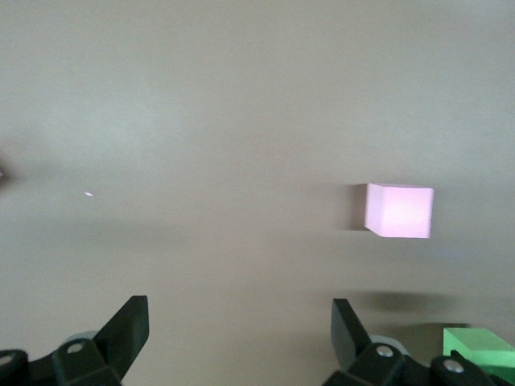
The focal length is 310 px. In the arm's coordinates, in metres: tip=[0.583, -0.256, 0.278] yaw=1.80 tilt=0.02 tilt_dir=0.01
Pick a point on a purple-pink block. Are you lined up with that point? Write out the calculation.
Purple-pink block: pixel (397, 208)
Where the gripper would land: (253, 219)
Error right in the picture ≈ 0.179 m
Error up in the picture ≈ 0.021 m
Picture right, in the arm's axes = (cos(yaw), sin(yaw)) = (cos(1.80), sin(1.80)) = (-0.227, 0.974)
Picture up, in the arm's axes = (-sin(yaw), cos(yaw)) = (-0.974, -0.227)
Move = error right * picture right + error up * picture up = 0.179 * (-0.227, 0.974) + 0.021 * (-0.974, -0.227) = (-0.061, 0.170) m
Goal = tip + move = (0.583, -0.256) + (-0.061, 0.170) = (0.522, -0.086) m
Length of the move = sqrt((-0.061)^2 + 0.170^2) = 0.181 m
Lined up (within 0.02 m)? 0.181 >= 0.02, so no
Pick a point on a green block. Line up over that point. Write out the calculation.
Green block: pixel (478, 345)
Where the gripper would land: (253, 219)
Error right in the picture ≈ 0.298 m
Error up in the picture ≈ -0.169 m
Picture right, in the arm's axes = (cos(yaw), sin(yaw)) = (cos(1.80), sin(1.80)) = (-0.227, 0.974)
Picture up, in the arm's axes = (-sin(yaw), cos(yaw)) = (-0.974, -0.227)
Move = error right * picture right + error up * picture up = 0.298 * (-0.227, 0.974) + (-0.169) * (-0.974, -0.227) = (0.097, 0.329) m
Goal = tip + move = (0.583, -0.256) + (0.097, 0.329) = (0.680, 0.073) m
Length of the move = sqrt(0.097^2 + 0.329^2) = 0.343 m
Lined up before the move (within 0.02 m)? 0.343 >= 0.02, so no
